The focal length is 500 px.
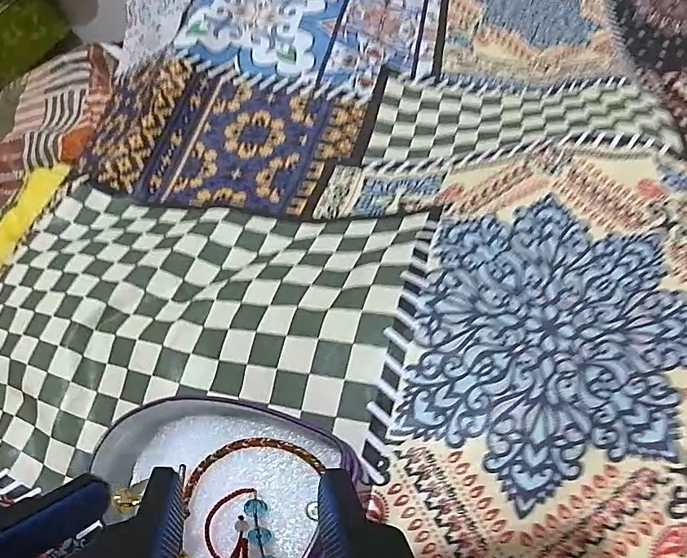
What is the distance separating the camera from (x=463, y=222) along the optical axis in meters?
0.233

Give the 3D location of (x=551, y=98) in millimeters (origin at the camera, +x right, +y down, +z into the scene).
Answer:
(154, -133, 327)

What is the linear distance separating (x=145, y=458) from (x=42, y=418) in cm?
8.1

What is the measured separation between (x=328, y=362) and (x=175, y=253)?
0.116 m

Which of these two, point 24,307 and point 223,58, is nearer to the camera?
point 24,307

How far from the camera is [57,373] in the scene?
0.216 meters

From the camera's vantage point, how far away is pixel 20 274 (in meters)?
0.259

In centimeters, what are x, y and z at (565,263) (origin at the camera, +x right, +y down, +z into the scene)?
(9.7, -1.0, 20.7)

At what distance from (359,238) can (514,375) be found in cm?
11.1

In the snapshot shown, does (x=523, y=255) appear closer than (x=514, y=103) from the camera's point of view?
Yes

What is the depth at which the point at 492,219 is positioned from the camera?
0.741ft

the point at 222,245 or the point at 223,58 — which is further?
the point at 223,58

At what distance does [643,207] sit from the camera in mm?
211

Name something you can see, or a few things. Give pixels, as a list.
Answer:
- braided cord (251, 443)
- beaded bracelet (255, 532)

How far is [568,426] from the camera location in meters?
0.162

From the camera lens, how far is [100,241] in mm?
276

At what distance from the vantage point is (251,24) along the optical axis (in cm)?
37.1

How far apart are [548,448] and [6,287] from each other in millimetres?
297
